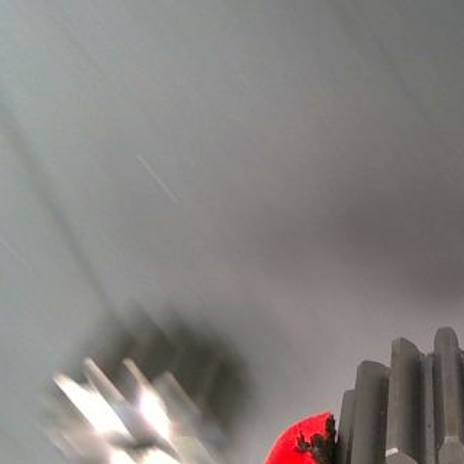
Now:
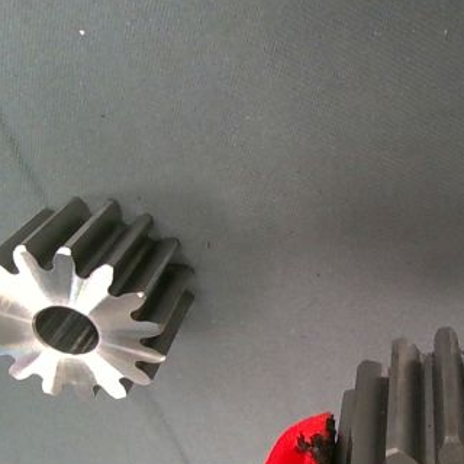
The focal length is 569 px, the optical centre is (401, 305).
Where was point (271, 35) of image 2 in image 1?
[323, 163]
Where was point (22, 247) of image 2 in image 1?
[96, 367]
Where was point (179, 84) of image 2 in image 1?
[235, 207]
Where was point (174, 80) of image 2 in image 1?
[232, 203]
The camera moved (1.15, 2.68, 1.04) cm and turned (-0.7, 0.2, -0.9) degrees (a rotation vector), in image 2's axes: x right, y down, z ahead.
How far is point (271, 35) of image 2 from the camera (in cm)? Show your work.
Match in image 1: (323, 163)
Lens distortion: small
With the camera's turn undone = (323, 163) rotated by (0.7, -0.2, 0.9) degrees = (323, 154)
Shift in y = 154 − 35 = 119 px
Pixels from centre = 154 − 305 = -151 px
Depth = (focal length × move down − pixels from centre × move ahead) / shift = (569 × 2.68 − (-151) × 1.04) / 119 = (1524.92 − (-157.04)) / 119 = 1681.96 / 119 = 14.1 cm
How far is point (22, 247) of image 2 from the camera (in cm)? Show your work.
Match in image 1: (96, 367)
Lens distortion: too large to triangulate
Depth ≈ 13.4 cm
